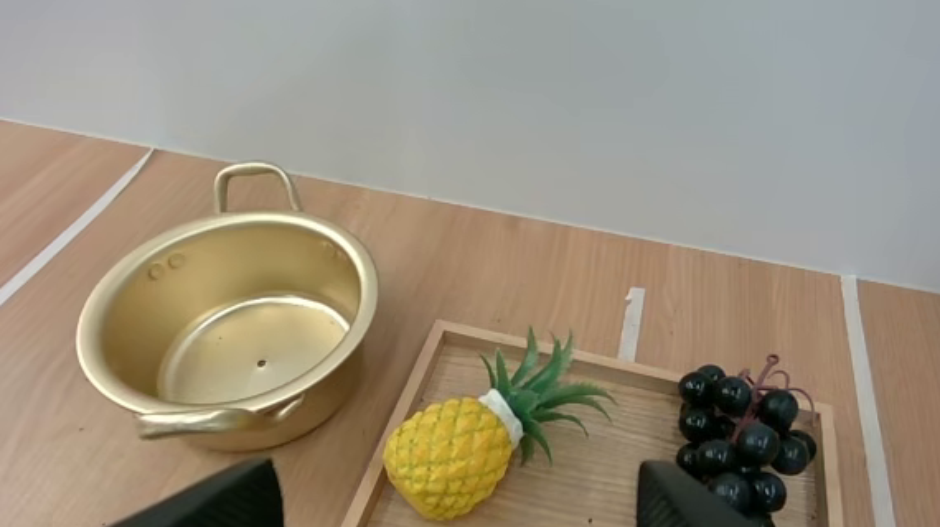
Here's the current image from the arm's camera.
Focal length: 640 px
### For a narrow frame that holds only half the photo, right or left, which half should go in so the gold pot near (225, 330) is excluded?
right

### Were the gold pot near (225, 330) exchanged with an item placed at the very middle of the picture, in which direction, left or right, would the gold pot near (225, 330) be carried?
right

